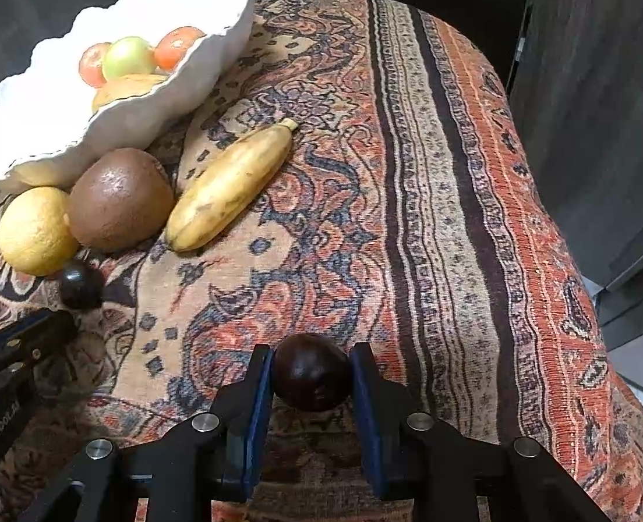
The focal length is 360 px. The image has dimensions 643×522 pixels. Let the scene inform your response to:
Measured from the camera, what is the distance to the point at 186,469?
5.8cm

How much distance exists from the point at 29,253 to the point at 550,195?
61.4 centimetres

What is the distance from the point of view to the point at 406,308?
0.490ft

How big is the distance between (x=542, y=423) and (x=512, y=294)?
59 millimetres

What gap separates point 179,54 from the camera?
0.23 metres

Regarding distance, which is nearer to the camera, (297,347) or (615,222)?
(297,347)

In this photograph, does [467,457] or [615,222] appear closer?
[467,457]

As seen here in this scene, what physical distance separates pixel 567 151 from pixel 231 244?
17.90 inches

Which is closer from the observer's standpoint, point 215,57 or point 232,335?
point 232,335

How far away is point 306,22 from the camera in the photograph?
11.13 inches

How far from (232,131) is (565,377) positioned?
231 mm

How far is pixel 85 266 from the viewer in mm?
160

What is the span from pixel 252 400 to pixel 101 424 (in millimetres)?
91

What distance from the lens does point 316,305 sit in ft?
0.51

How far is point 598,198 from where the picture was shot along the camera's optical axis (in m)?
0.41

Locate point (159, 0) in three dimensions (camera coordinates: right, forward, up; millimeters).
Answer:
(-168, 276, 275)

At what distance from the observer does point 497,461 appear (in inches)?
2.48

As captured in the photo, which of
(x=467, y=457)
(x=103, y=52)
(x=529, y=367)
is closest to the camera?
(x=467, y=457)

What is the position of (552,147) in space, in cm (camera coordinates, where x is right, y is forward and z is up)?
(31.5, 39.8, 15.3)

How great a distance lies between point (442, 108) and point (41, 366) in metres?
0.29

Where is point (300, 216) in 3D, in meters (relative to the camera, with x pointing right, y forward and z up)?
(-0.010, 0.179, 0.022)

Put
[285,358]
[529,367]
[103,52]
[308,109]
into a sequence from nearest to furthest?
[285,358]
[529,367]
[308,109]
[103,52]

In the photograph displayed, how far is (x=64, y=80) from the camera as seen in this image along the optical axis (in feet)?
0.89
